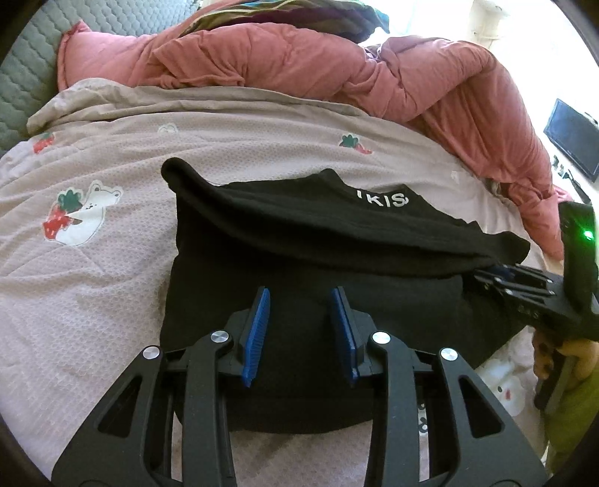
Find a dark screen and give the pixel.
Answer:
(573, 139)

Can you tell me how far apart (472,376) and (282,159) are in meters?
0.29

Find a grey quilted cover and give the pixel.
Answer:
(26, 75)

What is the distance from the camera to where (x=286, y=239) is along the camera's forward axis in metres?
0.14

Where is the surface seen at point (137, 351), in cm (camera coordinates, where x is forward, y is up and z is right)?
(10.3, -6.9, -9.8)

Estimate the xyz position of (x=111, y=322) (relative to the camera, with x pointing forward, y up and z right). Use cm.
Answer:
(10.6, -5.5, -12.3)

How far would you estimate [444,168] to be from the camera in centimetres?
45.9

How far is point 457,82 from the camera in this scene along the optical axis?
35.7 cm

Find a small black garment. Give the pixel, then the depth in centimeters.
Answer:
(300, 232), 14.3 centimeters

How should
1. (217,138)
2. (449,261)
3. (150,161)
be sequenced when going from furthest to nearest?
(217,138), (150,161), (449,261)

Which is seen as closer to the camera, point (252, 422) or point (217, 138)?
point (252, 422)

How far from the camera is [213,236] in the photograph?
139mm

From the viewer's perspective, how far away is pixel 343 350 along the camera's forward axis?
0.08 meters

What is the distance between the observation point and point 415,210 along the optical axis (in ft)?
0.94

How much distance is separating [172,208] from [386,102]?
473 mm

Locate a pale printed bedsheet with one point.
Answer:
(94, 262)

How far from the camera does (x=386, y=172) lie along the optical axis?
336 mm

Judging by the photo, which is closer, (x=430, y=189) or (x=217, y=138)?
(x=217, y=138)

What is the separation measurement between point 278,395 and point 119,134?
38.8cm

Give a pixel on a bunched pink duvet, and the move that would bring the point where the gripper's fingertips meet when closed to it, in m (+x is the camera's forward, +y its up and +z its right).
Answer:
[300,64], offset (0.232, 0.381, 0.003)

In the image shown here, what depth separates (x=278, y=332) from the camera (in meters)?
0.11

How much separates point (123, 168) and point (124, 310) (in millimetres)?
171
